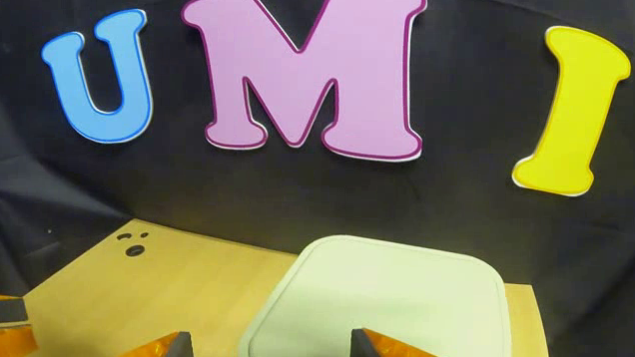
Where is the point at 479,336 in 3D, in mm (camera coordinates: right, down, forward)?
(136, 137, 205)

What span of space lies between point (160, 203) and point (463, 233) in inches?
26.33

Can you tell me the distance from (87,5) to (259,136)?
18.13 inches

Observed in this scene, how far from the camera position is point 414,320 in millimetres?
228

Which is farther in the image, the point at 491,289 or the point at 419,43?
the point at 419,43

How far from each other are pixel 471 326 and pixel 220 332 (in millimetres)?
427

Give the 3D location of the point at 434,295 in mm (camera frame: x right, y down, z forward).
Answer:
(108, 114, 256)

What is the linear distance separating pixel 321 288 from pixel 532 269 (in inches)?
22.48

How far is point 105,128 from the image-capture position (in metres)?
0.570

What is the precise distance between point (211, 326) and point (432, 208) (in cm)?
45.7

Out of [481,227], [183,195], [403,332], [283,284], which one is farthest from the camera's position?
[183,195]

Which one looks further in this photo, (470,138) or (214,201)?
(214,201)

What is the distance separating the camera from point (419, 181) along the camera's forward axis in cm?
51.5

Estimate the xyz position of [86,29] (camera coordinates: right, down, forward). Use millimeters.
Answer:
(-423, -345, 438)

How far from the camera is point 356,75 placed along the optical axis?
442 millimetres

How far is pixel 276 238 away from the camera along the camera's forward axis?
26.58 inches

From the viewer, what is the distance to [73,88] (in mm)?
518

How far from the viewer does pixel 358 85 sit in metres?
0.449

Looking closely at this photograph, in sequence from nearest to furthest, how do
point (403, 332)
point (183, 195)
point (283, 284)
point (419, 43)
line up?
point (403, 332)
point (283, 284)
point (419, 43)
point (183, 195)

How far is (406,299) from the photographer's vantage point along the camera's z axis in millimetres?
252

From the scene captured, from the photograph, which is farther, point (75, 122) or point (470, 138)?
point (75, 122)

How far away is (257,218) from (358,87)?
36.8cm

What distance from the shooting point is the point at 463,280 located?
0.891ft
